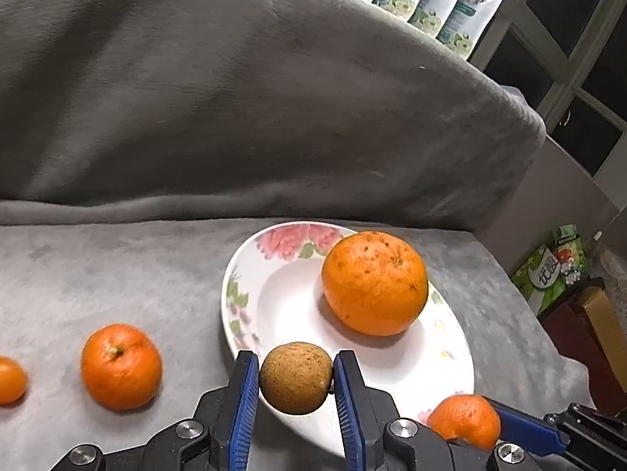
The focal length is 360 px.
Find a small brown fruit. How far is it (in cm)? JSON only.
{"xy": [296, 376], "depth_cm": 11.8}
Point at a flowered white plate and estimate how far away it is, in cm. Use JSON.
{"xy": [279, 291], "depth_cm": 23.6}
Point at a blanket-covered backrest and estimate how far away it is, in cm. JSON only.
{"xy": [130, 86], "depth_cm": 17.9}
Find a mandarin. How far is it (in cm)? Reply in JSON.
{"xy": [119, 365], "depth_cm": 14.0}
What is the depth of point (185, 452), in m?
0.07
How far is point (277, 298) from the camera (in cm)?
23.2
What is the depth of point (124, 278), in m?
0.20
